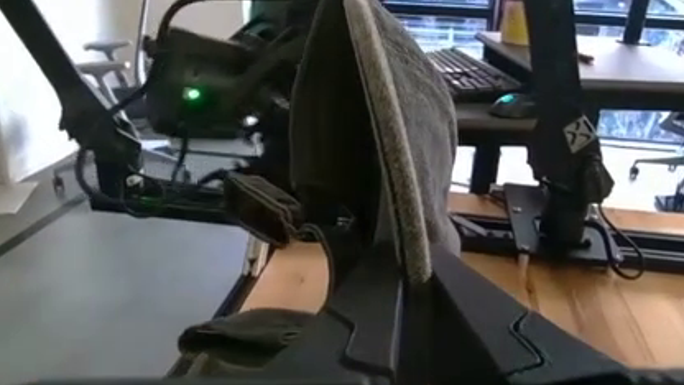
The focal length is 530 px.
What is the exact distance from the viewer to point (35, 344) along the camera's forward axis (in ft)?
6.021

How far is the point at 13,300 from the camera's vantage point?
6.790 ft

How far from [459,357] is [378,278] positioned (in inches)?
0.70

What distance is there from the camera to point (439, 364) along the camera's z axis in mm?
85

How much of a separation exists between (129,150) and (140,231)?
1.933 m

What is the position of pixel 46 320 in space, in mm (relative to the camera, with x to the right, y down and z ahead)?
(-1053, 454, 1957)

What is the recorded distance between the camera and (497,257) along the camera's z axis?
2.233 feet

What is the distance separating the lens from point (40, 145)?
10.849 feet

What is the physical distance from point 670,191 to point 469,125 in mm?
2485

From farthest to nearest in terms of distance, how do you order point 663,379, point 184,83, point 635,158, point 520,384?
point 635,158 > point 184,83 > point 520,384 > point 663,379

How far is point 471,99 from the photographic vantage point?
1136 millimetres

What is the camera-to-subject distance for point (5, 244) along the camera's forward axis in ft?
8.106

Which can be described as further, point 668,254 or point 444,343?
point 668,254

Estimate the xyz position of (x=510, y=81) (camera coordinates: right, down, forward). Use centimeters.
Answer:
(38.4, -25.3, 118.6)

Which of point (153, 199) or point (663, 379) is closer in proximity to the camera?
point (663, 379)

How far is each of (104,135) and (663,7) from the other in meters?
3.622

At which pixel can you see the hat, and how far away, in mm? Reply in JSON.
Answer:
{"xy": [380, 122], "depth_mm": 98}

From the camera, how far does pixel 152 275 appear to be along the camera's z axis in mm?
2226
